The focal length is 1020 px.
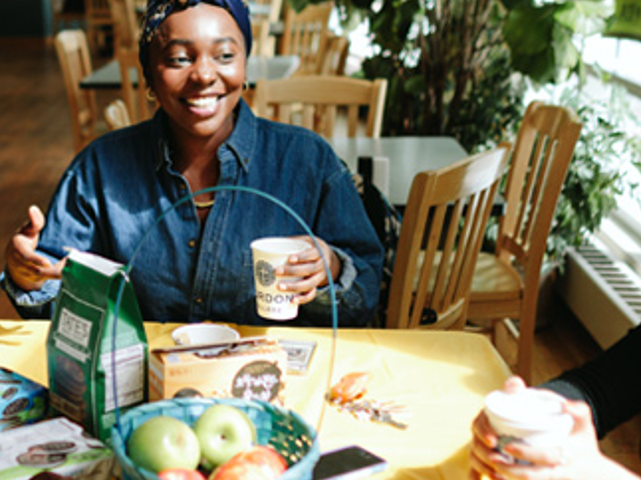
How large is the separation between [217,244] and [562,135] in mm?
1157

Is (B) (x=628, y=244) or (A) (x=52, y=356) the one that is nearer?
(A) (x=52, y=356)

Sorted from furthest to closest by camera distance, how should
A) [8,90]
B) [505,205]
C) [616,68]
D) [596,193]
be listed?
1. [8,90]
2. [616,68]
3. [596,193]
4. [505,205]

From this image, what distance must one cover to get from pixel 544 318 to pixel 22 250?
2506 mm

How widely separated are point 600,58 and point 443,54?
2.43 feet

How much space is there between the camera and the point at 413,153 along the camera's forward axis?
3298mm

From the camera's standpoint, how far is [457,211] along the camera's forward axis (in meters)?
2.11

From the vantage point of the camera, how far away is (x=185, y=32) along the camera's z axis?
1.69m

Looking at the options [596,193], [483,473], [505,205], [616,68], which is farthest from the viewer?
[616,68]

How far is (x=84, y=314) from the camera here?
48.7 inches

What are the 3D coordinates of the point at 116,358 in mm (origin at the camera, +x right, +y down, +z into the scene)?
(-247, 144, 1223)

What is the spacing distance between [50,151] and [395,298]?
4.88m

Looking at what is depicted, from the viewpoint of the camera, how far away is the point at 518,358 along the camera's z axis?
9.39 feet

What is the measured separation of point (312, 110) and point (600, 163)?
3.75 ft

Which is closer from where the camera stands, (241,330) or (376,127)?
(241,330)

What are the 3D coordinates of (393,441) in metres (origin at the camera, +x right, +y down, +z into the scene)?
(0.09, 0.26, 1.35)

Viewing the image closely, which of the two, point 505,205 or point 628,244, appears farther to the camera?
point 628,244

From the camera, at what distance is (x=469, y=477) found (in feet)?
4.15

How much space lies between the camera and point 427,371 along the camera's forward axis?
1.58m

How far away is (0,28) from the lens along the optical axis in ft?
42.0

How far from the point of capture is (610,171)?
11.5ft

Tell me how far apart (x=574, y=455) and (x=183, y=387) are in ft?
1.46

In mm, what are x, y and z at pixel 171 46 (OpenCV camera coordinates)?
(-249, -326, 1700)
